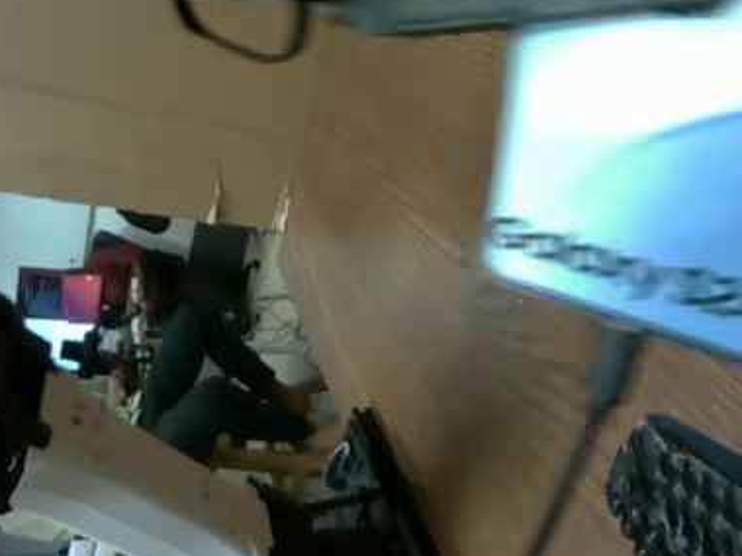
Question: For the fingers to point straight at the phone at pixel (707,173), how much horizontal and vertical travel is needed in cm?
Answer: Right 5.0 cm / up 4.1 cm

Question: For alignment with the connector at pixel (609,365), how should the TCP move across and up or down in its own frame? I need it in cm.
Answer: Right 15.8 cm / down 15.9 cm

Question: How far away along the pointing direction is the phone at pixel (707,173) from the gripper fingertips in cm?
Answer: Around 0.7 cm

